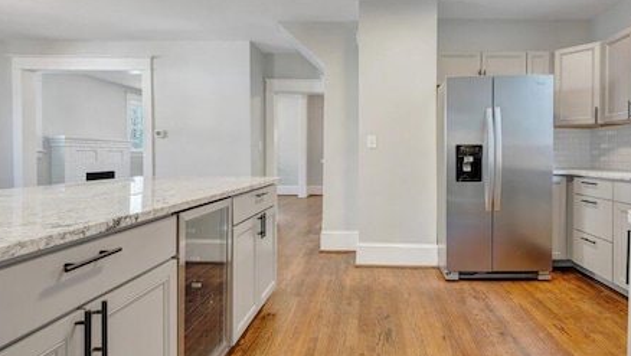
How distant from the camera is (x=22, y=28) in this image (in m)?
4.63

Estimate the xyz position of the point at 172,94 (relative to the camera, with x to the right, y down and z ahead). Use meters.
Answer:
(-1.82, -1.11, 4.94)

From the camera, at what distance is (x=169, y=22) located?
13.7ft

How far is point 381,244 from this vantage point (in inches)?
128

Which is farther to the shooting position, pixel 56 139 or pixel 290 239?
pixel 56 139

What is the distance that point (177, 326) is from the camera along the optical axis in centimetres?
138

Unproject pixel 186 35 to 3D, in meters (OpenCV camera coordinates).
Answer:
(-1.56, -1.79, 4.64)

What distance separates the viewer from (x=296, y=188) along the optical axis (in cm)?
877

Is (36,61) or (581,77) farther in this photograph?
(36,61)

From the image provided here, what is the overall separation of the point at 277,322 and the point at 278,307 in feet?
0.69

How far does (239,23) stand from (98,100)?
4618mm

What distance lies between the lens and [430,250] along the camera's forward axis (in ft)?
10.4

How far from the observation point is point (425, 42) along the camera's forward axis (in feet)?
10.2

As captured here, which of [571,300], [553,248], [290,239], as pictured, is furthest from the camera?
[290,239]

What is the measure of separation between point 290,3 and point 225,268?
269 cm

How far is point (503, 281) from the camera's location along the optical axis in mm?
2762

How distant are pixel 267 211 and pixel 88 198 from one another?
107 cm

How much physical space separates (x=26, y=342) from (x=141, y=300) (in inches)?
14.7

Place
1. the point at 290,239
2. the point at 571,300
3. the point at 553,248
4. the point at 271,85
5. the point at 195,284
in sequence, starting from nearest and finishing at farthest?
the point at 195,284, the point at 571,300, the point at 553,248, the point at 290,239, the point at 271,85

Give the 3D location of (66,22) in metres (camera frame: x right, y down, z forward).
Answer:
(-2.74, -1.76, 4.36)

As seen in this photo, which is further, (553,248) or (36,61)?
(36,61)

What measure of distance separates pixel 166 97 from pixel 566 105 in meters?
4.68

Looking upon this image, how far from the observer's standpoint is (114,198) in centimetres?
141
